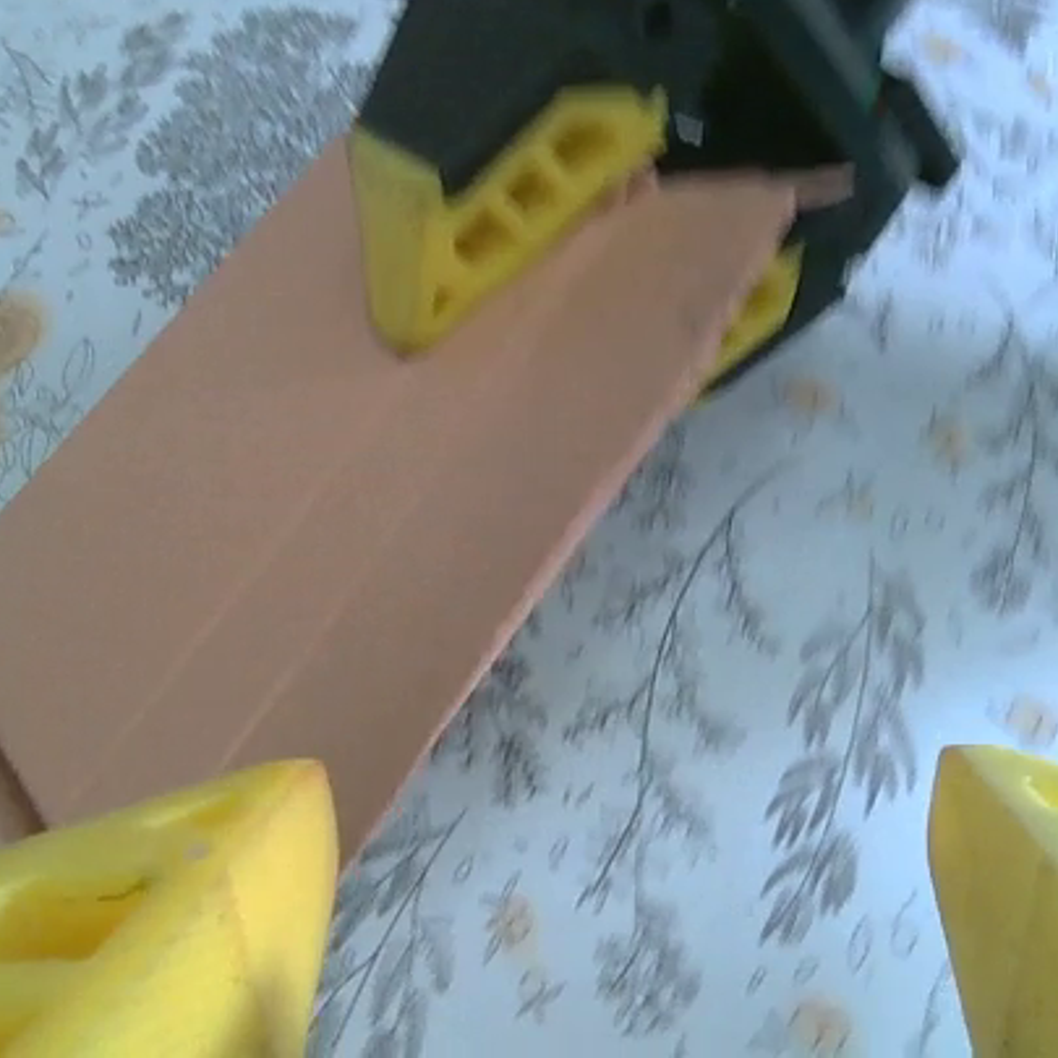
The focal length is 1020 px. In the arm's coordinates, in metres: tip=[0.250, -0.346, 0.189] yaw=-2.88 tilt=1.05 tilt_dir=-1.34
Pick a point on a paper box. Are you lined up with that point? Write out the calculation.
Paper box: at (348, 513)
Where the gripper would land, going straight down: (598, 993)
Error right in the picture ~ -0.043 m
Error up in the picture ~ 0.060 m
Picture right, in the arm's axes = (cos(yaw), sin(yaw)) = (cos(-2.88), sin(-2.88)) = (-0.966, -0.259)
Picture up, in the arm's axes = (-sin(yaw), cos(yaw)) = (0.259, -0.966)
Move = error right * picture right + error up * picture up = -0.043 * (-0.966, -0.259) + 0.060 * (0.259, -0.966) = (0.057, -0.047) m
Target = tip + move = (0.250, -0.346) + (0.057, -0.047) = (0.307, -0.393) m
Length of the move = sqrt(0.057**2 + (-0.047)**2) = 0.074 m
Lined up (within 0.02 m)? 0.074 >= 0.02, so no
